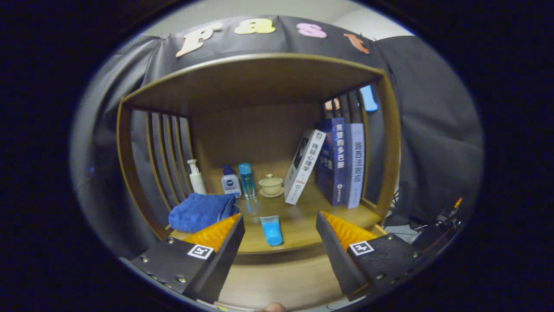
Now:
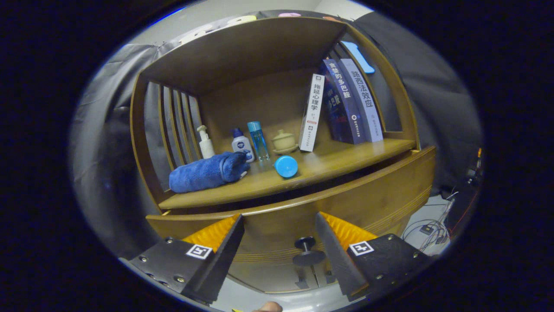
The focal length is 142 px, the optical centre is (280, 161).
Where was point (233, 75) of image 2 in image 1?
[229, 104]
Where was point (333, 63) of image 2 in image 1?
[340, 124]
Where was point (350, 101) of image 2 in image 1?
[342, 171]
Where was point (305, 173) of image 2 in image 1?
[287, 242]
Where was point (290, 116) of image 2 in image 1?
[280, 156]
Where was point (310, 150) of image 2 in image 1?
[293, 203]
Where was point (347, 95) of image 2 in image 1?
[341, 165]
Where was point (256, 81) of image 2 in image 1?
[253, 111]
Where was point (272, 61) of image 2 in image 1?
[275, 96]
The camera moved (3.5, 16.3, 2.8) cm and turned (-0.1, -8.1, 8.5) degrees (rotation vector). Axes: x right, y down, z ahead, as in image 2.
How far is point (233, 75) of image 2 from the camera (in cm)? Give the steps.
Same point in image 1: (229, 104)
Lens distortion: too large to triangulate
Depth by eye ≈ 40.0 cm
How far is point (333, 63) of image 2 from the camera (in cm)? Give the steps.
Same point in image 1: (340, 124)
Lens distortion: too large to triangulate
Depth by eye ≈ 25.8 cm
